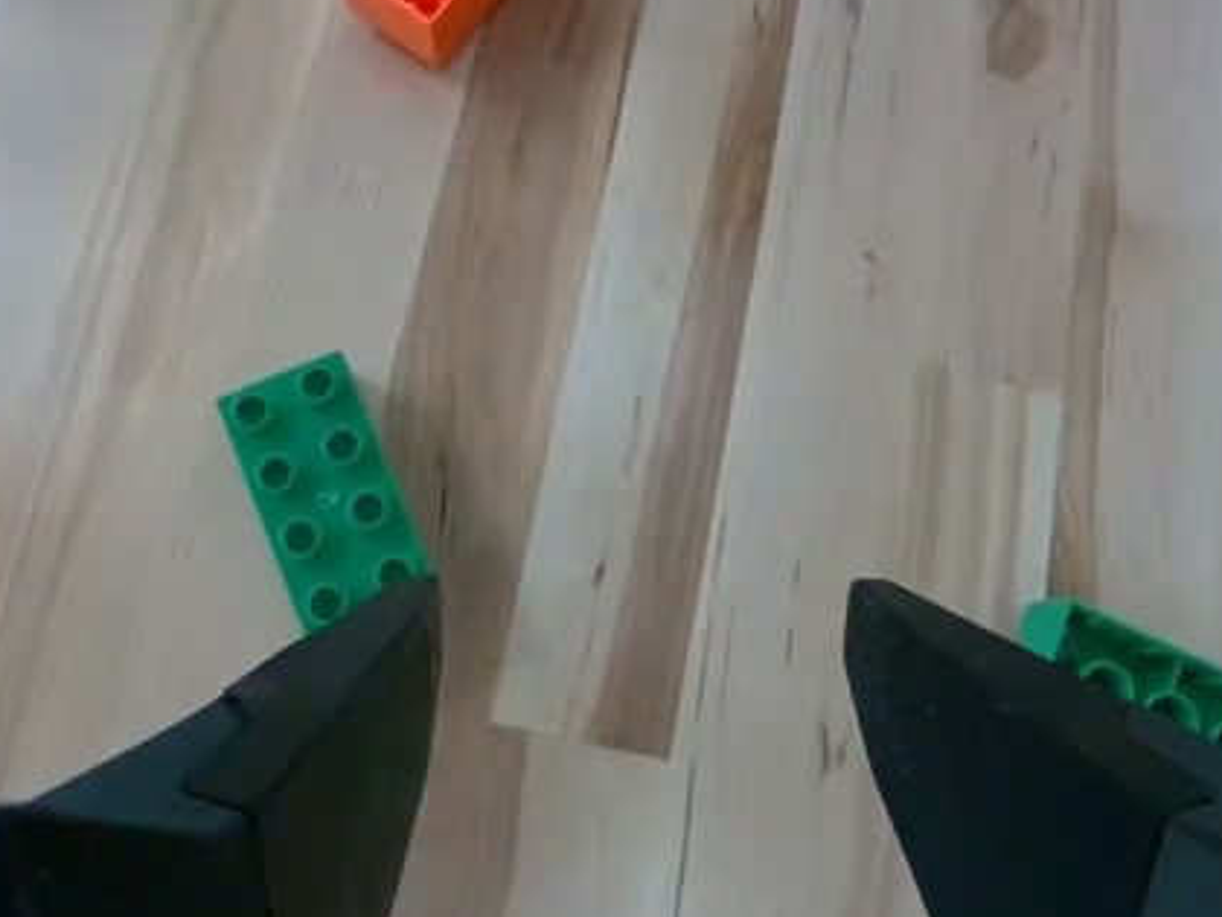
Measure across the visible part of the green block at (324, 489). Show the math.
Actual span ≈ 3.0 cm
Edges: (261, 515), (385, 466)
Span in the image = √((385 − 261)² + (515 − 466)²) = 133 px
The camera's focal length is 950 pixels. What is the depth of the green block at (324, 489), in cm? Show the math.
Depth = focal length × actual span / span in the image = 950 × 3.0 / 133 = 21.4 cm
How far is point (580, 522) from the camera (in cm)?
23.8
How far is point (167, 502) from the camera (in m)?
0.234
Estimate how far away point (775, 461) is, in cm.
24.3
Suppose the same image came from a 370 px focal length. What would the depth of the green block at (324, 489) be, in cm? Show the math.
Depth = focal length × actual span / span in the image = 370 × 3.0 / 133 = 8.3 cm
